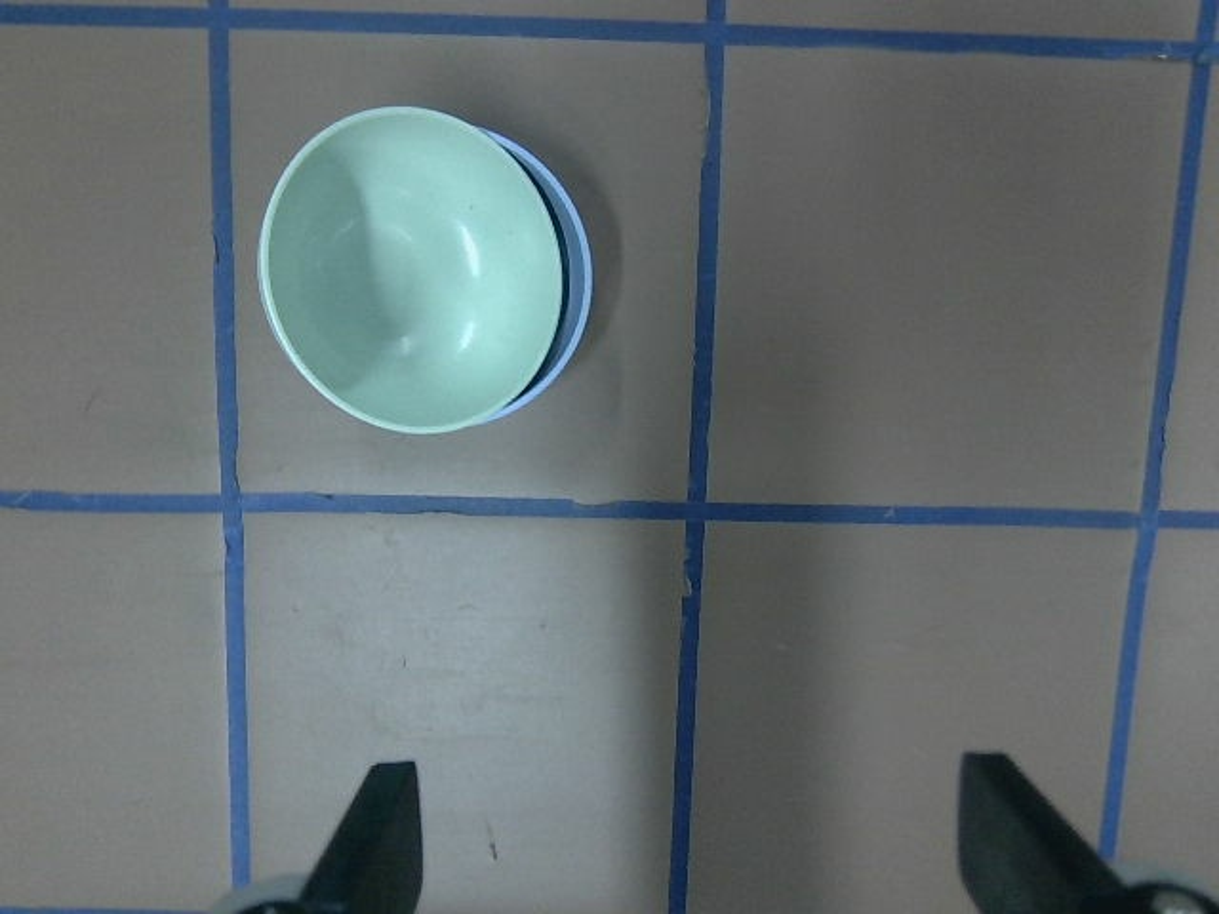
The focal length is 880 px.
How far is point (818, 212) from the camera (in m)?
0.445
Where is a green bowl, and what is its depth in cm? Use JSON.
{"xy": [412, 265], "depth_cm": 43.2}
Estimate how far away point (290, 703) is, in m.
0.475
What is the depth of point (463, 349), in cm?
44.0
